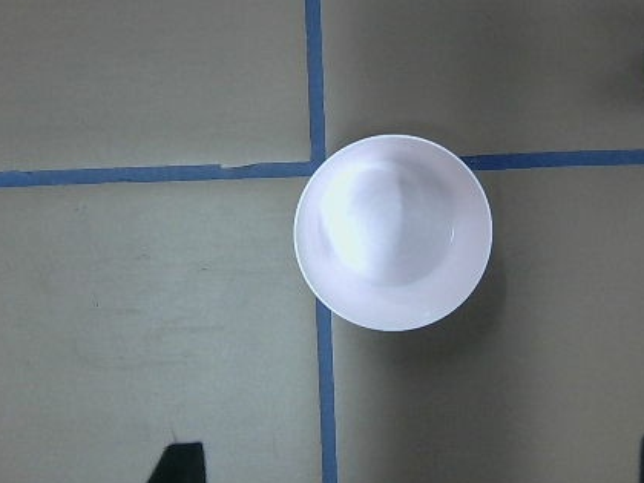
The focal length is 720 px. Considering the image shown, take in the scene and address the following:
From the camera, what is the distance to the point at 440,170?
44.2 cm

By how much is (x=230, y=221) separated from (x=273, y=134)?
0.210 feet

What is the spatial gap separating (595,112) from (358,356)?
22.4 cm

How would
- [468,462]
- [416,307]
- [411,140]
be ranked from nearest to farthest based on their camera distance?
[411,140] < [416,307] < [468,462]

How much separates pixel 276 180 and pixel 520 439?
245 mm

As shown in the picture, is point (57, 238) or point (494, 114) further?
point (57, 238)

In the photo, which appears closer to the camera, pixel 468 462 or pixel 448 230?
pixel 448 230

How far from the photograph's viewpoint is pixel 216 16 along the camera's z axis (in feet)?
1.45

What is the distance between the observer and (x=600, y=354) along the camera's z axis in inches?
18.95

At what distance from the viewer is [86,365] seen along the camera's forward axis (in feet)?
1.65

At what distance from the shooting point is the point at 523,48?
435mm

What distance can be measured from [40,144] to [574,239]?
35.1 centimetres

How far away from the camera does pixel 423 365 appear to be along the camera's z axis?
0.49 metres

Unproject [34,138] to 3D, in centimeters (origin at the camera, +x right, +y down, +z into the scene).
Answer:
(-18.3, -6.6, 46.8)

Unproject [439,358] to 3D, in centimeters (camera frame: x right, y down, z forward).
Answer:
(8.0, 7.9, 48.8)

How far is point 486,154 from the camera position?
45.3cm

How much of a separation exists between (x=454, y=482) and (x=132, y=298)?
25.5cm

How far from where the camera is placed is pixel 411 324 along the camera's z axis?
45.5 centimetres

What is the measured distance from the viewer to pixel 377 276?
1.539ft

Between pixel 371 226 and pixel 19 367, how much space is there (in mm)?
258

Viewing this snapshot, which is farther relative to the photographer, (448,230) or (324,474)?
(324,474)

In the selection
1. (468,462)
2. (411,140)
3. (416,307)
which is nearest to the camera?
(411,140)

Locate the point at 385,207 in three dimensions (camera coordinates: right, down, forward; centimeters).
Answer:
(4.1, -2.2, 45.9)
